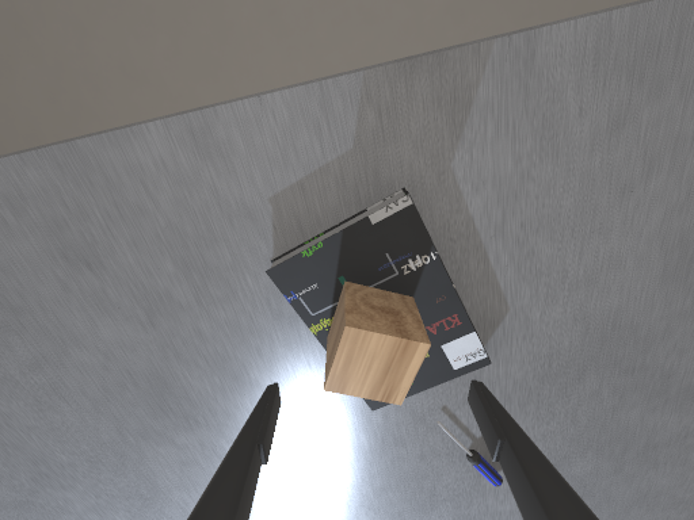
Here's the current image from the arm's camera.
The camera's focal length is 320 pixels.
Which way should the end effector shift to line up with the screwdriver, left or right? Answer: Right.
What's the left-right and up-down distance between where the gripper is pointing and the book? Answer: Right: 2.0cm / up: 0.1cm.
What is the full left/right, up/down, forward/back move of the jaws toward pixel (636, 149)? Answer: Right: 19.9cm / up: 8.5cm / forward: 14.2cm.
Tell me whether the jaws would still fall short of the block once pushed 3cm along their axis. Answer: Yep.
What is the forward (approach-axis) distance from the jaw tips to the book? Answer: 12.1cm.
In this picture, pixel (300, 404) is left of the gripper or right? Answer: Left.
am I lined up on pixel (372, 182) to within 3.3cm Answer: Nope.
